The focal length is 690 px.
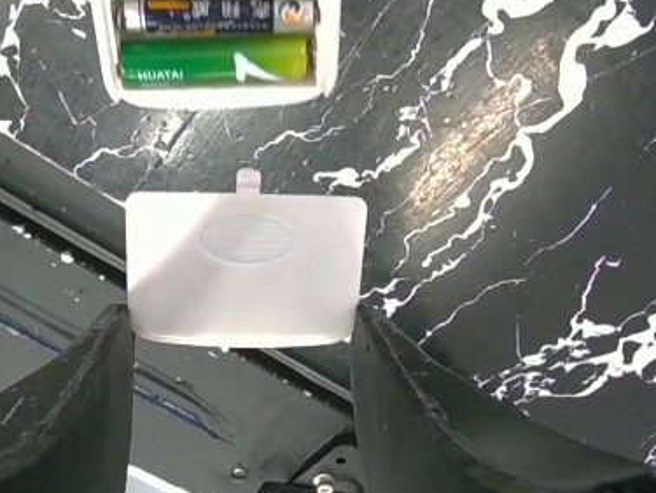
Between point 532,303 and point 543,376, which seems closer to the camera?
point 532,303

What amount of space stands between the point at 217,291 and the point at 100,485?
52 mm

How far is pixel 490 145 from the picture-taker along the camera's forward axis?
0.320 meters

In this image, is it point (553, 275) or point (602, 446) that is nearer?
point (553, 275)

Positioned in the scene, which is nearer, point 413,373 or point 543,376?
point 413,373

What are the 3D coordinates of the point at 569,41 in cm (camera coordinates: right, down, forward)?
(10.0, -8.6, 29.4)

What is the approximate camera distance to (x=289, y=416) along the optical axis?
41.2 centimetres

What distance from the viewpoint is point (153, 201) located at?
0.135 meters

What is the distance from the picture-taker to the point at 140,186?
0.325m

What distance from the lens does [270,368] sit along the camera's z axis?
0.393 metres

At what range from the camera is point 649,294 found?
0.370 m

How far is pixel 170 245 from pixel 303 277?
28 millimetres

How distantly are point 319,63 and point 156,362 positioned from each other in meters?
0.273

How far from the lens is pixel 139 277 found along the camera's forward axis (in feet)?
0.458

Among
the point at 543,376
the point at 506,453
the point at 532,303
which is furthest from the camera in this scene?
the point at 543,376

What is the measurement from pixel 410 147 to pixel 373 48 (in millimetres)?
50

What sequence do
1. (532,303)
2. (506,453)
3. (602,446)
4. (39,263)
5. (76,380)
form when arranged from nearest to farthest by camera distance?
(506,453), (76,380), (39,263), (532,303), (602,446)

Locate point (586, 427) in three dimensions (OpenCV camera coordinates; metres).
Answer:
(0.152, 0.107, 0.424)

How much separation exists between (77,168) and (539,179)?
0.716 feet

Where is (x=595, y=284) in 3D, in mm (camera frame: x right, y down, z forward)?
(136, 19, 365)

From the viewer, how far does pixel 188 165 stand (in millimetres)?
319

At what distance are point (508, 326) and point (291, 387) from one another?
12.5 cm

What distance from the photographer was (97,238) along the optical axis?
345 mm
